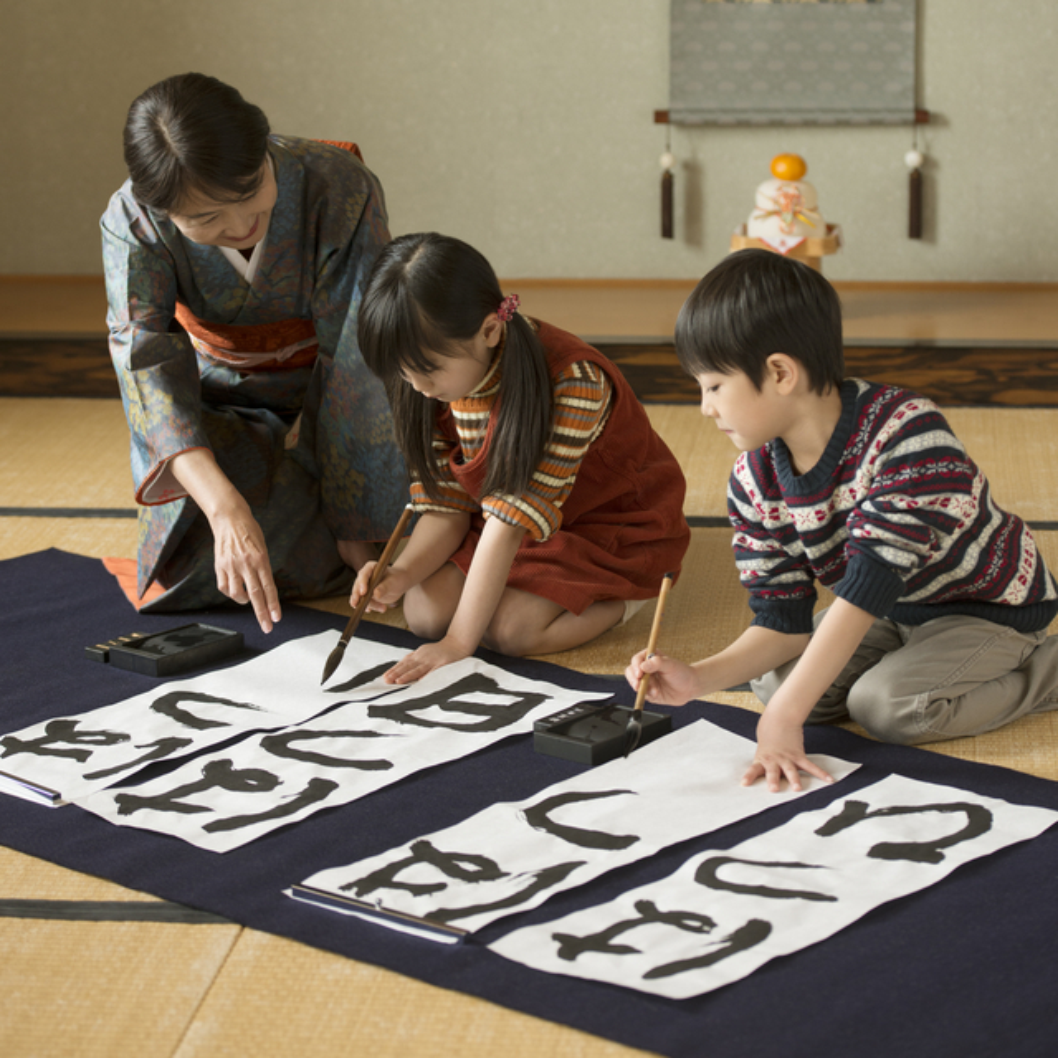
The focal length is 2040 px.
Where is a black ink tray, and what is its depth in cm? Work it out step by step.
Location: (167, 650)
Edges: (86, 657), (242, 642)
Size in pixels = √((242 - 86)² + (657 - 642)²) = 157 px
Actual size ≈ 20.5 cm
Distance = focal length × actual size / size in pixels = 2040 × 20.5 / 157 = 266.4 cm
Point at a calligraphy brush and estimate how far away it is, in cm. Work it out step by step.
Location: (366, 595)
Edges: (321, 685), (410, 505)
Size in pixels = √((410 - 321)² + (685 - 505)²) = 201 px
Actual size ≈ 25.5 cm
Distance = focal length × actual size / size in pixels = 2040 × 25.5 / 201 = 258.8 cm
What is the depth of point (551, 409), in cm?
262.2
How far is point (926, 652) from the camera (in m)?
2.411
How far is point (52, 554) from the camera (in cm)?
312.9
